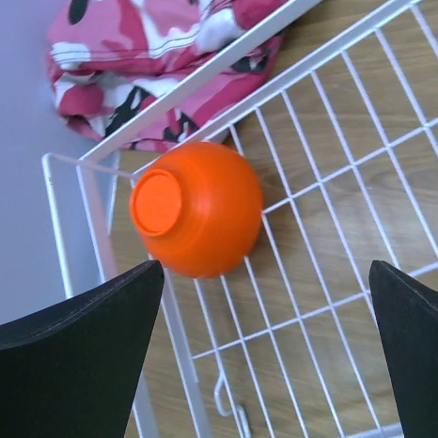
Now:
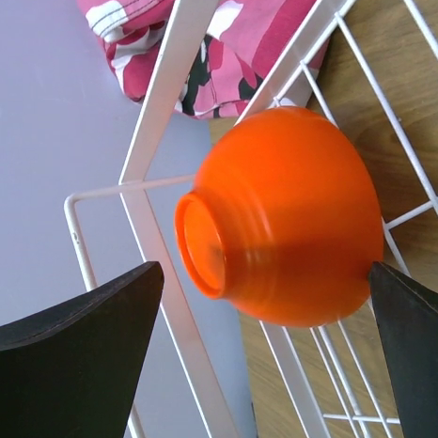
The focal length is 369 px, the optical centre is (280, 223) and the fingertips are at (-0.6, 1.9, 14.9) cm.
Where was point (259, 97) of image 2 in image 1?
[197, 135]
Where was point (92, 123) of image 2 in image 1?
[19, 121]
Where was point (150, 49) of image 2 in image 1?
[88, 85]
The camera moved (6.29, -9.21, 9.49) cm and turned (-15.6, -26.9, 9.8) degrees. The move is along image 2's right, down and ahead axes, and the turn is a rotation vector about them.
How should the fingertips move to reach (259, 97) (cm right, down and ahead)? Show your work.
Same point in image 1: (197, 135)
Lens distortion: small
With the camera's turn undone = (197, 135) rotated by (15.6, 26.9, -9.8) degrees = (349, 20)
Shift in x = 349 − 259 = 90 px
Pixels from centre = 349 − 280 = 69 px
Depth = (focal length × move right − pixels from centre × move ahead) / shift = (369 × 6.29 − 69 × 9.49) / 90 = (2321.01 − 654.81) / 90 = 1666.2 / 90 = 18.5 cm
Right of the camera = (x − centre x) × depth / focal length = (259 − 280) × 18.5 / 369 = -1.1 cm
Down from the camera = (y − centre y) × depth / focal length = (97 − 223) × 18.5 / 369 = -6.3 cm
Offset = (right, down, depth) − fingertips = (-1.1, -6.3, 18.5) − (-0.6, 1.9, 14.9) = (-0.5, -8.2, 3.6) cm
Would closing now pinch that exact spot? no
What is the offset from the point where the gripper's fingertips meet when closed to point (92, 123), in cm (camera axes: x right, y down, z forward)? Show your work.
Same point in image 1: (19, 121)
Lens distortion: small
With the camera's turn undone = (19, 121) rotated by (15.6, 26.9, -9.8) degrees = (194, 63)
Shift in x = 194 − 92 = 102 px
Pixels from centre = 194 − 280 = -86 px
Depth = (focal length × move right − pixels from centre × move ahead) / shift = (369 × 6.29 − (-86) × 9.49) / 102 = (2321.01 − (-816.14)) / 102 = 3137.15 / 102 = 30.8 cm
Right of the camera ≈ -15.9 cm
Down from the camera ≈ -8.4 cm
Offset = (right, down, depth) − fingertips = (-15.9, -8.4, 30.8) − (-0.6, 1.9, 14.9) = (-15.3, -10.3, 15.9) cm
Would closing now pinch that exact spot? no
